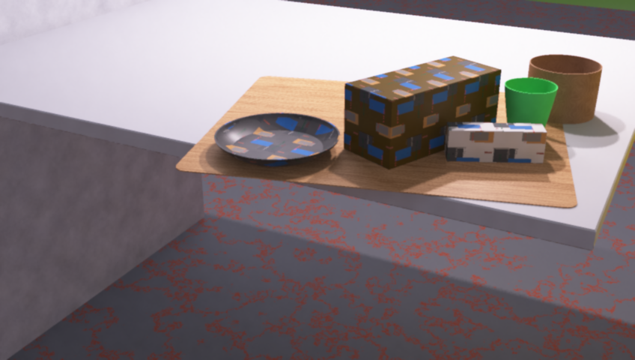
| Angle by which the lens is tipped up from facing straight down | 65 degrees |
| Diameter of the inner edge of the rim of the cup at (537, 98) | 7 centimetres |
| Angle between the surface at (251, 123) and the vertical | 49 degrees |
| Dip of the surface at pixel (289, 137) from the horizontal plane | 0 degrees |
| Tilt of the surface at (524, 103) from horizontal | 81 degrees |
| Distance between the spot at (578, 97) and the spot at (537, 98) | 13 centimetres |
